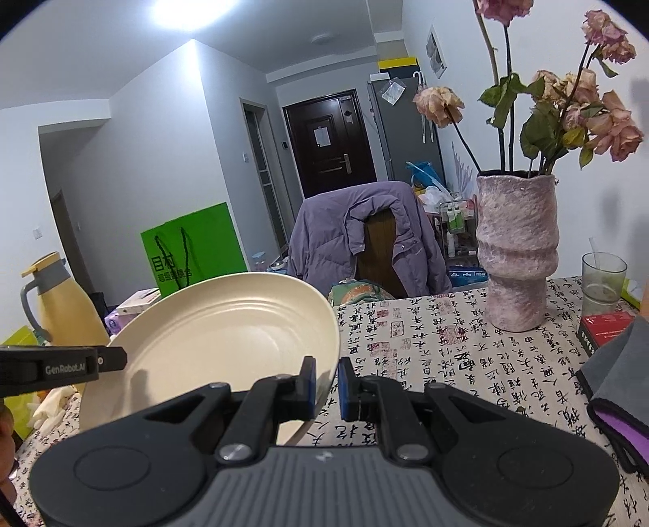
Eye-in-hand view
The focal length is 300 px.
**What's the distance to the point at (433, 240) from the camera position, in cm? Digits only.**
112.1

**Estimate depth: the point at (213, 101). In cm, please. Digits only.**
245.9

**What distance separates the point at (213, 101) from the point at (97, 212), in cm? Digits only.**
214.8

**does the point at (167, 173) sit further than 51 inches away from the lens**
yes

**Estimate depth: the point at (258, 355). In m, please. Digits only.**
0.194

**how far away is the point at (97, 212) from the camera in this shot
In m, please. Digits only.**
3.041

